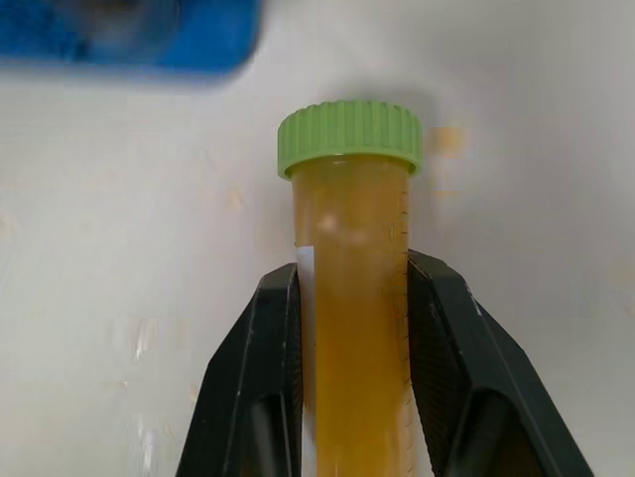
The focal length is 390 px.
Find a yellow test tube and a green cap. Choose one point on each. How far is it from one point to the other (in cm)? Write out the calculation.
Yellow test tube: at (349, 154), depth ≈ 8.1 cm
Green cap: at (338, 128), depth ≈ 8.1 cm
Difference across the image ≈ 0.6 cm
Depth difference = 8.1 - 8.1 = 0.0 cm
Total distance = sqrt(difference across the image^2 + depth difference^2) = sqrt(0.6^2 + 0.0^2) = 0.6 cm
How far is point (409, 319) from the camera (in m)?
0.085
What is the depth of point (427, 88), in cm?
11.2
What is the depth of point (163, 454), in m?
0.116
